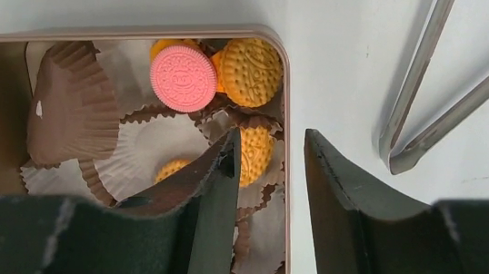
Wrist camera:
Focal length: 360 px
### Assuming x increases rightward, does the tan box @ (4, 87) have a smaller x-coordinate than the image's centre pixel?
yes

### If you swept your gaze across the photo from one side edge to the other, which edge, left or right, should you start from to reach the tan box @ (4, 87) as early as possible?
left

